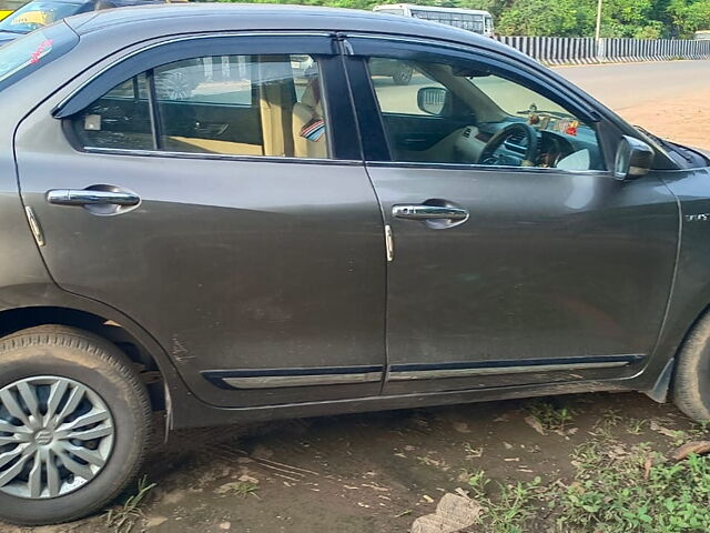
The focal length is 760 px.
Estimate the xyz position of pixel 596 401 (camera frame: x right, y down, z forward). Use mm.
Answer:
(1196, 668, 3760)

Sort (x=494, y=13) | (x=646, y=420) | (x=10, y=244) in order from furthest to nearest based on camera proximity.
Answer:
(x=494, y=13) → (x=646, y=420) → (x=10, y=244)

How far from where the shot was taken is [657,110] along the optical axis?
1516 cm

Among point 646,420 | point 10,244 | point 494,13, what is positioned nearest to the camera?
point 10,244

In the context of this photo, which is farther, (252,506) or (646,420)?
(646,420)

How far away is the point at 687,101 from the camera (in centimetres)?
1741

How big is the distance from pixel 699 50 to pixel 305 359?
50.7 m

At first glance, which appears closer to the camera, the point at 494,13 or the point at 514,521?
the point at 514,521

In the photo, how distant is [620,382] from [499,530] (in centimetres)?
94

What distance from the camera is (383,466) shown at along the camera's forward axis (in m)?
3.19

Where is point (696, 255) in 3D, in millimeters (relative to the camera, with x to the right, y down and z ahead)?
(1414, -44, 3143)

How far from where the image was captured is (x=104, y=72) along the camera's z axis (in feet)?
8.49

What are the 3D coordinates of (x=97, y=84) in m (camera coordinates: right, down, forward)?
(-0.88, -0.62, 2.58)

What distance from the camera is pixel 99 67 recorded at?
2.59 meters

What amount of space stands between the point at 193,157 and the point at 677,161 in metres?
2.06

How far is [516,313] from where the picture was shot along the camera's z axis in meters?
3.02

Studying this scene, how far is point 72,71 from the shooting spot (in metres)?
2.58

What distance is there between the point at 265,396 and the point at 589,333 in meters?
1.36

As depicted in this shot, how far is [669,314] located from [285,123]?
1782mm

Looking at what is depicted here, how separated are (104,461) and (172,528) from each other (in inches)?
13.7

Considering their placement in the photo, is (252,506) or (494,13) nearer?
(252,506)

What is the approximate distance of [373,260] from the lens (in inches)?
110

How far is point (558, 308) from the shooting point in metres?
3.06
